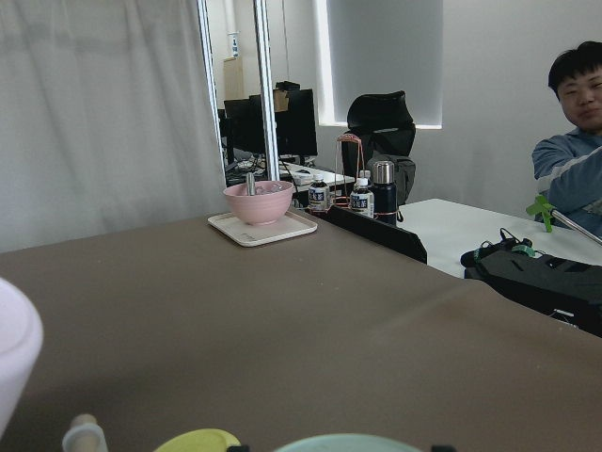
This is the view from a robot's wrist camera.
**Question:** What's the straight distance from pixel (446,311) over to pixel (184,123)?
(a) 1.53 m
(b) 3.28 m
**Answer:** (a) 1.53 m

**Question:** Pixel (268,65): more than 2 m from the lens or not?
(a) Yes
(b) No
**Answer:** (b) No

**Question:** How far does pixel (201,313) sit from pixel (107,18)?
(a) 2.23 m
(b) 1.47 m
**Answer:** (b) 1.47 m

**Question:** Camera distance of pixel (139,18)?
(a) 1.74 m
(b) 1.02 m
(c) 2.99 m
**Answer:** (a) 1.74 m

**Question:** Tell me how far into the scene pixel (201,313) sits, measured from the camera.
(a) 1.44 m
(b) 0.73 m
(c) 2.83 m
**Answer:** (b) 0.73 m

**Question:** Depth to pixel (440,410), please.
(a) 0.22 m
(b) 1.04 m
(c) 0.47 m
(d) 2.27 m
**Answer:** (c) 0.47 m

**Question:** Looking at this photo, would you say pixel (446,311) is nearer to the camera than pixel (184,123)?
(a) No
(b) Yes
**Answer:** (b) Yes

